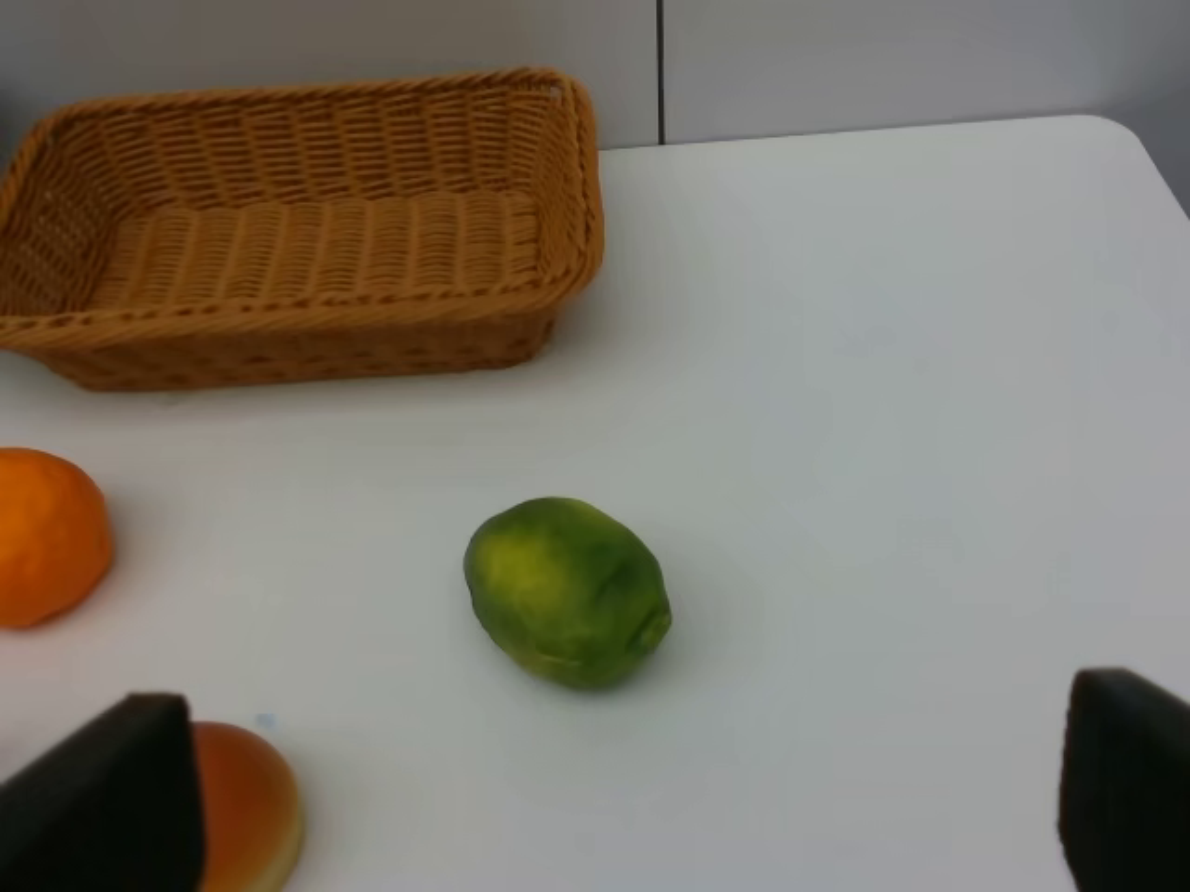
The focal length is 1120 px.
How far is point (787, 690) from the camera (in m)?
0.414
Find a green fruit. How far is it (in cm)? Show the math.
Pixel: (568, 590)
Endpoints: (492, 516), (638, 662)
Size in the image = sqrt((638 - 492)^2 + (662 - 516)^2) = 206 px
Real size: about 7.8 cm
Depth = focal length * real size / size in the image = 1120 * 7.8 / 206 = 42.4 cm
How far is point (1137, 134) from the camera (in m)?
0.677
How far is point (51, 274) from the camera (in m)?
0.562
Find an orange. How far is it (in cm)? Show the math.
Pixel: (56, 530)
Endpoints: (56, 458), (56, 614)
Size in the image = 614 - 458 = 156 px
Real size: about 6.2 cm
Depth = focal length * real size / size in the image = 1120 * 6.2 / 156 = 44.5 cm
